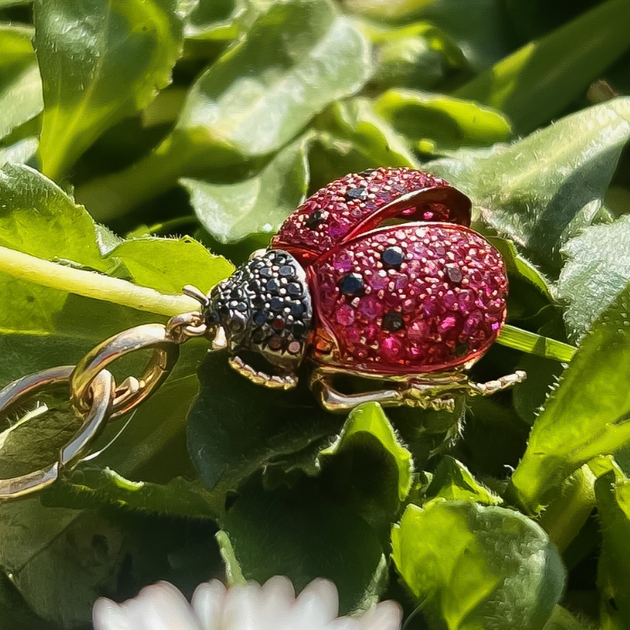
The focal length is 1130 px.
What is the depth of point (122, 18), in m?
0.089
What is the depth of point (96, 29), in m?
0.088
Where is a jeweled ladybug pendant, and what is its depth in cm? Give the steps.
Location: (370, 294)
Edge pixels: (205, 317), (504, 276)
Size in pixels = √((504 − 205)² + (317 − 276)²) = 302 px
Physical size ≈ 2.1 cm
Distance = focal length × physical size / size in pixels = 1130 × 2.1 / 302 = 7.9 cm
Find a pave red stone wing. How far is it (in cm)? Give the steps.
Location: (408, 300)
Edge pixels: (316, 317), (506, 281)
Size in pixels = √((506 − 316)² + (317 − 281)²) = 193 px
Physical size ≈ 1.3 cm
Distance = focal length × physical size / size in pixels = 1130 × 1.3 / 193 = 7.6 cm
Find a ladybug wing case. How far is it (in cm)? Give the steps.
Location: (367, 210)
Edge pixels: (273, 238), (456, 189)
Size in pixels = √((456 − 273)² + (238 − 189)²) = 189 px
Physical size ≈ 1.3 cm
Distance = focal length × physical size / size in pixels = 1130 × 1.3 / 189 = 7.8 cm
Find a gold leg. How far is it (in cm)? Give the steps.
Location: (407, 389)
Edge pixels: (312, 391), (523, 379)
Size in pixels = √((523 − 312)² + (391 − 379)²) = 211 px
Physical size ≈ 1.5 cm
Distance = focal length × physical size / size in pixels = 1130 × 1.5 / 211 = 8.0 cm
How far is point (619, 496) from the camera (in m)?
0.071
